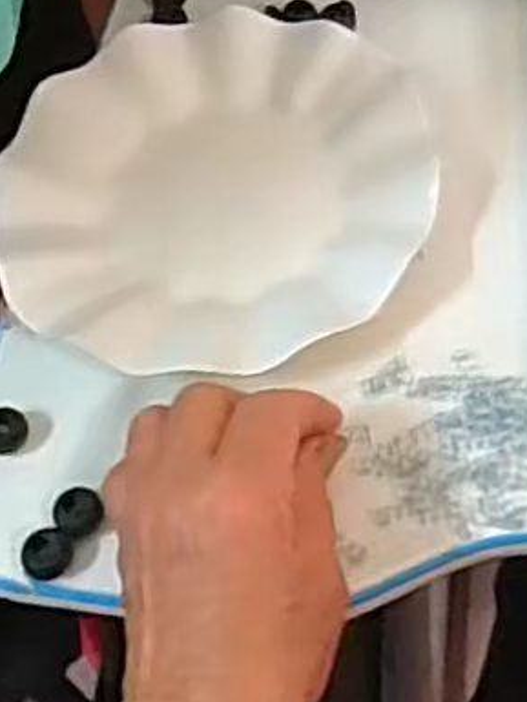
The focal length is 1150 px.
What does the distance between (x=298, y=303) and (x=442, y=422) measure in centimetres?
7.4

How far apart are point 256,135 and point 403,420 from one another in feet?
0.495

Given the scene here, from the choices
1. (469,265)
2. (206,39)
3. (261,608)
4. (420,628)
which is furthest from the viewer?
(420,628)

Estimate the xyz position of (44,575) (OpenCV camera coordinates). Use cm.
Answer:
(-7.7, 7.8, 42.8)

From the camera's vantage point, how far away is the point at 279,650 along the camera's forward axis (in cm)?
35.3

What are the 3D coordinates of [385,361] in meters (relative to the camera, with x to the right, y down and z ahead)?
(0.048, 0.004, 0.454)

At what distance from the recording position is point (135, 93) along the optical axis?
0.524 metres

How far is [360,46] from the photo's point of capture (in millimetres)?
510

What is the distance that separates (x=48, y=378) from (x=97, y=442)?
34 mm

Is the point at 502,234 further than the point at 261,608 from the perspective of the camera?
Yes

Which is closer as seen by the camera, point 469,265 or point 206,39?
point 469,265

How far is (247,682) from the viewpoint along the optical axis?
34.6cm

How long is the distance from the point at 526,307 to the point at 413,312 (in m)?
0.046

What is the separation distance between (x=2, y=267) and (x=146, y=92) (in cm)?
11.3

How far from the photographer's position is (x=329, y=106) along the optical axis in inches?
19.89

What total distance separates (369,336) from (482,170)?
98mm

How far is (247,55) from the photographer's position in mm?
522

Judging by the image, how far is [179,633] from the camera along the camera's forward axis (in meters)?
0.353

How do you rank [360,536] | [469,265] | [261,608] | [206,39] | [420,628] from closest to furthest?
[261,608]
[360,536]
[469,265]
[206,39]
[420,628]

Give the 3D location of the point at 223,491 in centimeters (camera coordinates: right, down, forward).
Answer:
(-1.2, 4.2, 36.2)

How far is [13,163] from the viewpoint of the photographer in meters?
0.495

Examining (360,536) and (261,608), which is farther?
(360,536)

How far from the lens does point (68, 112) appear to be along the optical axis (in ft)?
1.690
